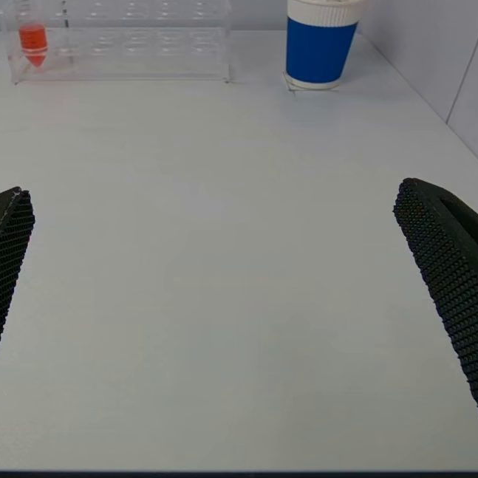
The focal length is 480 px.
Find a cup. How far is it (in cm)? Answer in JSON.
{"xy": [323, 18], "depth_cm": 45.0}
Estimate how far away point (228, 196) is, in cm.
36.0
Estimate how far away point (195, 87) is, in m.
0.510
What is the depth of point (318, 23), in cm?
45.4
